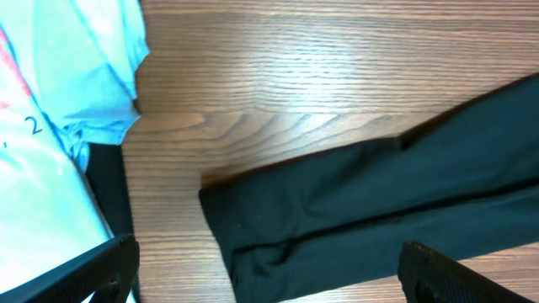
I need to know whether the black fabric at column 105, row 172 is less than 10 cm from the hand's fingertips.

no

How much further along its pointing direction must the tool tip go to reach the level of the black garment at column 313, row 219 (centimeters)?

16.2 cm

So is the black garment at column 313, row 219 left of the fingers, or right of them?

right

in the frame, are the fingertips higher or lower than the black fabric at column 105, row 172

lower

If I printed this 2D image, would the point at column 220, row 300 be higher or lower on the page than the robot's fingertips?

lower

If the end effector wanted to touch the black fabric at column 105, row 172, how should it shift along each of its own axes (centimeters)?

left: 15.5 cm / down: 5.8 cm / forward: 15.1 cm

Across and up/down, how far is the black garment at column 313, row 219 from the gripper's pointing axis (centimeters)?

right: 4.7 cm / down: 12.2 cm

